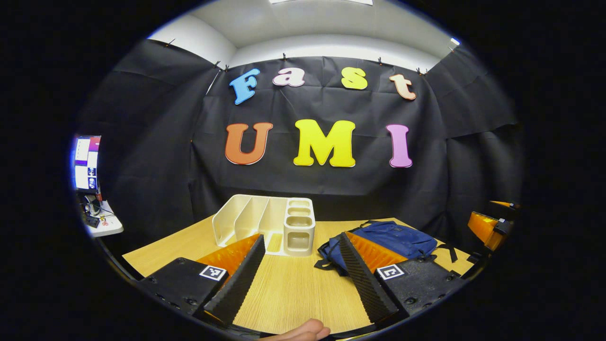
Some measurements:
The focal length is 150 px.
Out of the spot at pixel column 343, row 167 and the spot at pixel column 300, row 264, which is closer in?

the spot at pixel column 300, row 264

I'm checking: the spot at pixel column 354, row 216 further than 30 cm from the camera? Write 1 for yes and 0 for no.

1

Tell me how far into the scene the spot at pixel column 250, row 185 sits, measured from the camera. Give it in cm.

roughly 79.9 cm

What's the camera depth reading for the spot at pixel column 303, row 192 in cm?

roughly 78.3 cm

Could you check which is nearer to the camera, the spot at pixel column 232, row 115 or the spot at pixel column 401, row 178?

the spot at pixel column 401, row 178

